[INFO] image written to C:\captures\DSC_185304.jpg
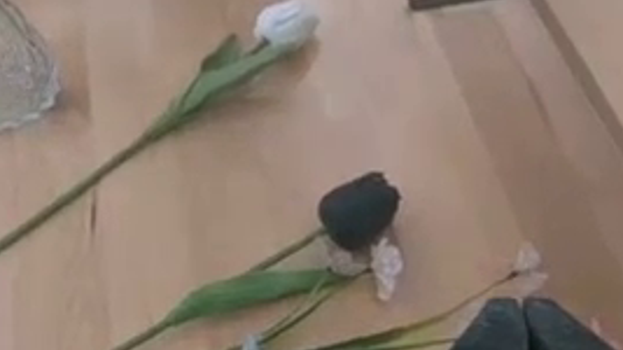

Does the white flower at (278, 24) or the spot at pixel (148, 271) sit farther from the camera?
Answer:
white flower at (278, 24)
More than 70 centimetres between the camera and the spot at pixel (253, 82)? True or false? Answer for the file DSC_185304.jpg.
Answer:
False
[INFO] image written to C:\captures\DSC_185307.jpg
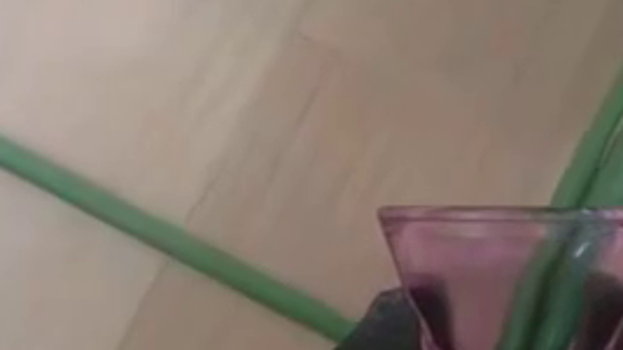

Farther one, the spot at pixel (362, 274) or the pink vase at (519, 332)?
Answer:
spot at pixel (362, 274)
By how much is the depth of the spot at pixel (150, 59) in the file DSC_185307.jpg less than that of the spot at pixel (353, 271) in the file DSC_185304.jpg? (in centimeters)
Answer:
27.5
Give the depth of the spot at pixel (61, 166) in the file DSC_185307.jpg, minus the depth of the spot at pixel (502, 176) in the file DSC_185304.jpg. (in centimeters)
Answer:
-32.5
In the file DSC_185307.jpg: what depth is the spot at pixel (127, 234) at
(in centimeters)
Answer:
13.7
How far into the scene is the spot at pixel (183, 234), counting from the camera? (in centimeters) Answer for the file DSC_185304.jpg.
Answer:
44.8
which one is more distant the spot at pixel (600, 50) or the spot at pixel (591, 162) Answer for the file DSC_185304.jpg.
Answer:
spot at pixel (591, 162)
